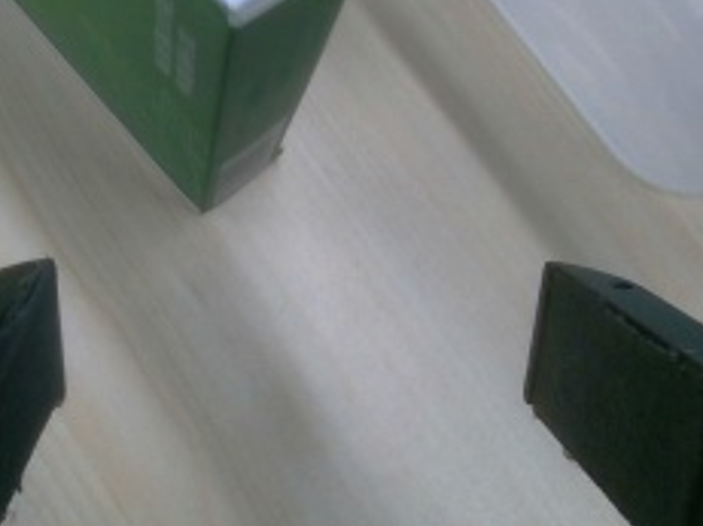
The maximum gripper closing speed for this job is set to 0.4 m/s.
The surface at [80, 378] or the carton at [184, 25]: which one is farther away from the camera?

The surface at [80, 378]

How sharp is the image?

Somewhat blurry and soft.

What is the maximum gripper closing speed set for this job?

0.4 m/s

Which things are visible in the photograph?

A green box, a pale translucent object with a rounded corner, and two dark gripper fingers are visible on or above a pale wood-grain surface.

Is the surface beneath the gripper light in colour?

Yes, it is light.

